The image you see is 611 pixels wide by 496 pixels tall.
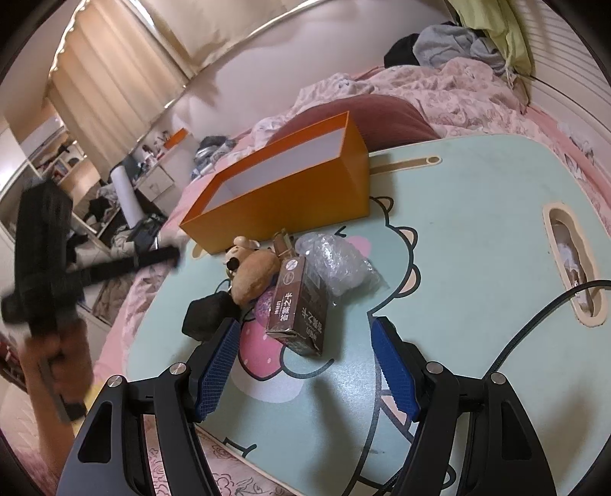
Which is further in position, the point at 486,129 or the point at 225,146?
the point at 225,146

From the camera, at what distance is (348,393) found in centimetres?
12.2

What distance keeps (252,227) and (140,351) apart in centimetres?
26.2

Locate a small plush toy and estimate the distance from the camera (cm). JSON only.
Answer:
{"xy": [252, 275], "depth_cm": 18.9}

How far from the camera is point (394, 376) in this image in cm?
8.0

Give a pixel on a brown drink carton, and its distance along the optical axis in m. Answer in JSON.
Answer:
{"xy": [302, 309], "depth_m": 0.135}

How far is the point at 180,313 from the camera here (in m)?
0.274

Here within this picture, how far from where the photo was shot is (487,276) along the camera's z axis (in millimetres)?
118

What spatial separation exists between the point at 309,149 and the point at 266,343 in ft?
0.787

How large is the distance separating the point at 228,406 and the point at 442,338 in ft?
0.528

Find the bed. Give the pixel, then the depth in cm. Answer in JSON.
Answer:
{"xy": [439, 95], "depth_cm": 39.7}

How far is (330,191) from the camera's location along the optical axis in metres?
0.200

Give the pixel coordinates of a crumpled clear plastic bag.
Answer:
(336,263)

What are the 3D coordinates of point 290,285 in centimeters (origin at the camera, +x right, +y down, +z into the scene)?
(-0.9, 1.6, 14.3)

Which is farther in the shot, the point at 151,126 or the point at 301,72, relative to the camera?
the point at 151,126

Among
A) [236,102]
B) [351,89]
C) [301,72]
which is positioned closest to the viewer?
[351,89]

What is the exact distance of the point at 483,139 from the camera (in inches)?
7.48

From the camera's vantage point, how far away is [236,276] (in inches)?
7.98

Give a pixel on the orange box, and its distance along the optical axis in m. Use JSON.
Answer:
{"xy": [290, 191], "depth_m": 0.208}

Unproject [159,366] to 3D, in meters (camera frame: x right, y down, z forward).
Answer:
(-0.181, 0.133, 0.229)

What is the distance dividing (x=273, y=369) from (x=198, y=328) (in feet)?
0.274

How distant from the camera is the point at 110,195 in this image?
4.919ft
